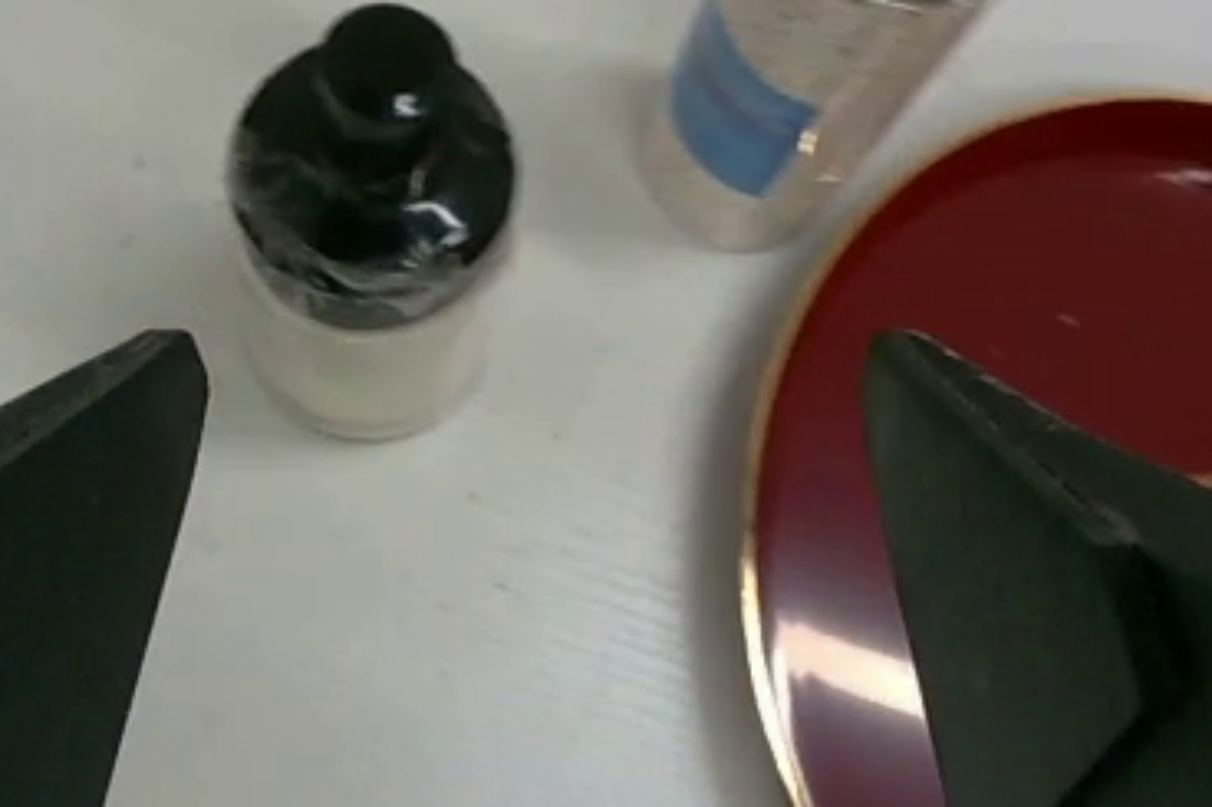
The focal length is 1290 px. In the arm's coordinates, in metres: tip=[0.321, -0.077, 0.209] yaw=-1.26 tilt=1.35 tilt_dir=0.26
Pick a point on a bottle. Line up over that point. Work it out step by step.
Bottle: pixel (370, 159)
Where the gripper would land: (400, 629)
Gap right in the picture ≈ -0.018 m
Gap up in the picture ≈ 0.061 m
Picture right, in the arm's axes = (cos(yaw), sin(yaw)) = (cos(-1.26), sin(-1.26)) = (0.306, -0.952)
Picture up, in the arm's axes = (-sin(yaw), cos(yaw)) = (0.952, 0.306)
Move = gap right × picture right + gap up × picture up = -0.018 × (0.306, -0.952) + 0.061 × (0.952, 0.306) = (0.053, 0.036) m
New position = tip + move = (0.321, -0.077) + (0.053, 0.036) = (0.374, -0.041) m
Distance to move = √(0.053² + 0.036²) = 0.064 m
Lined up before the move (within 0.02 m)? 0.064 ≥ 0.02, so no
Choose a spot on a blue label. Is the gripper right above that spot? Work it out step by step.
Blue label: pixel (742, 126)
Where the gripper would land: (400, 629)
Gap right in the picture ≈ 0.074 m
Gap up in the picture ≈ 0.112 m
Picture right, in the arm's axes = (cos(yaw), sin(yaw)) = (cos(-1.26), sin(-1.26)) = (0.306, -0.952)
Picture up, in the arm's axes = (-sin(yaw), cos(yaw)) = (0.952, 0.306)
Move = gap right × picture right + gap up × picture up = 0.074 × (0.306, -0.952) + 0.112 × (0.952, 0.306) = (0.129, -0.036) m
New position = tip + move = (0.321, -0.077) + (0.129, -0.036) = (0.450, -0.113) m
Distance to move = √(0.129² + (-0.036)²) = 0.134 m
Lined up (within 0.02 m)? 0.134 ≥ 0.02, so no
